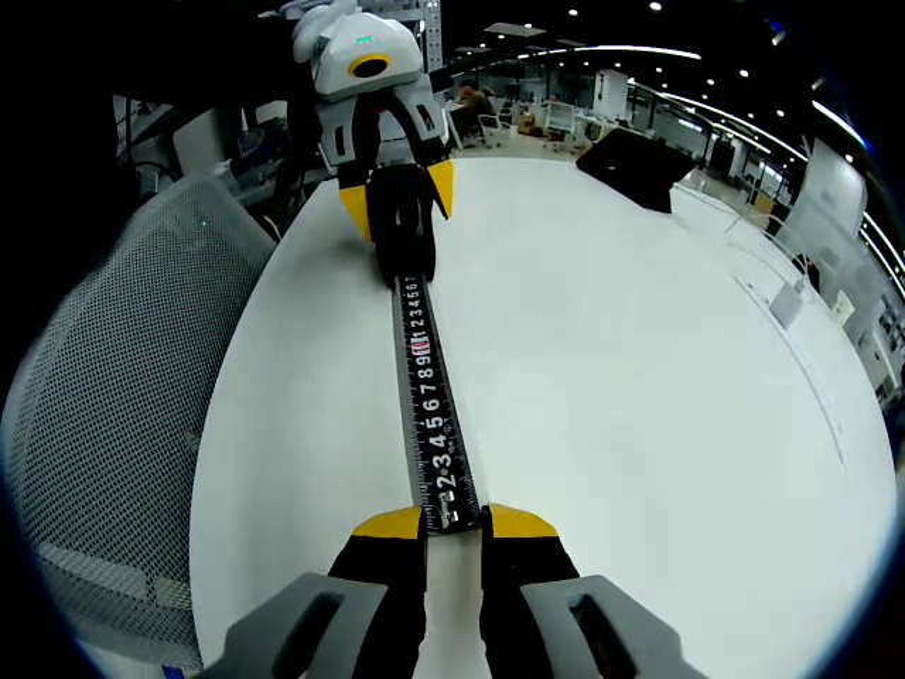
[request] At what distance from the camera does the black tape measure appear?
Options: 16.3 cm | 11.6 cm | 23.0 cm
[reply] 11.6 cm
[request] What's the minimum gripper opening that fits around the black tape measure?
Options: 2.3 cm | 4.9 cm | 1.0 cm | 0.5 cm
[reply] 2.3 cm
